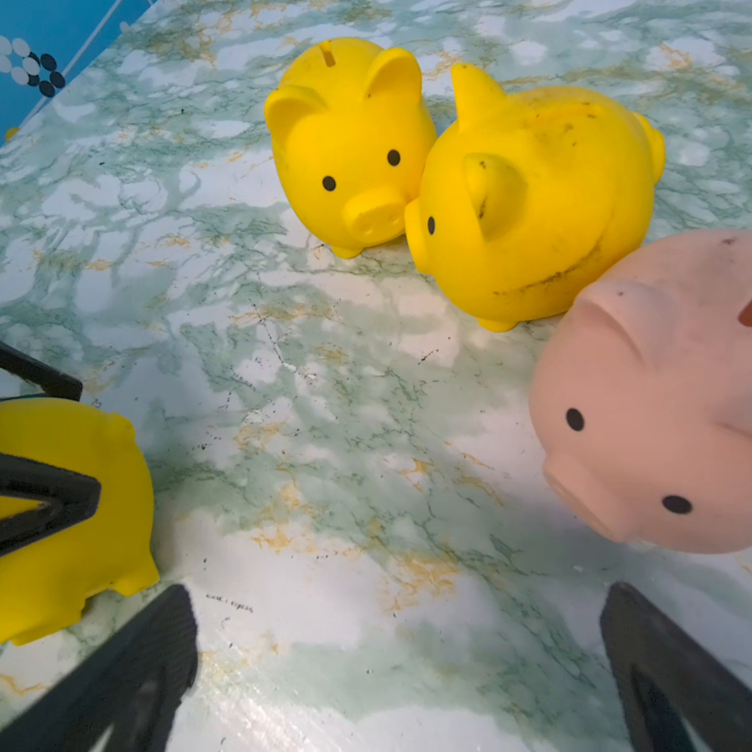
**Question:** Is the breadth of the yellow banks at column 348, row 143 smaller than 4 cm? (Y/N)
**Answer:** N

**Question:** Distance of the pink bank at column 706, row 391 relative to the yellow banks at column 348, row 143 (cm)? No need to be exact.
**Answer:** roughly 19 cm

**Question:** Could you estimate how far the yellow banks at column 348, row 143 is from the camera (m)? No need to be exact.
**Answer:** roughly 0.22 m

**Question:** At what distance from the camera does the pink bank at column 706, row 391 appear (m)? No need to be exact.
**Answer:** roughly 0.12 m

